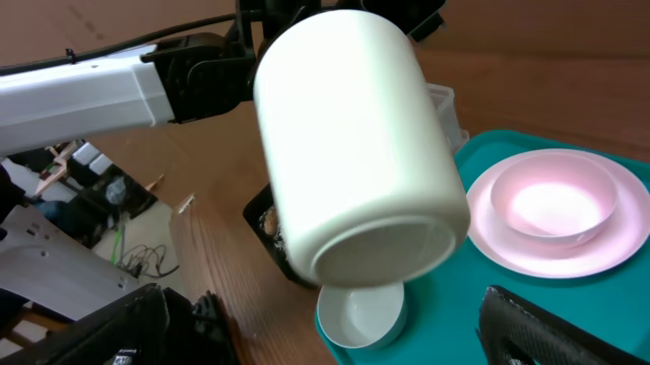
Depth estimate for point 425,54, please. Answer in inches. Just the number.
33.3
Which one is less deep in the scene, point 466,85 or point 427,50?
point 466,85
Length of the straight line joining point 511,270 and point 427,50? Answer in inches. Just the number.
25.4
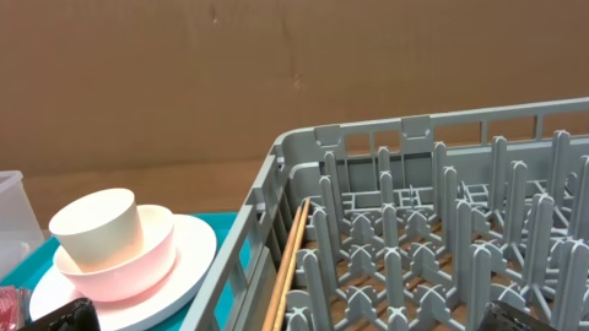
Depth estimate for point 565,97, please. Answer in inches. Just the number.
21.0
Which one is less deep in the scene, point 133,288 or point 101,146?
point 133,288
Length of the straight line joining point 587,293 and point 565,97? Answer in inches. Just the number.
13.6
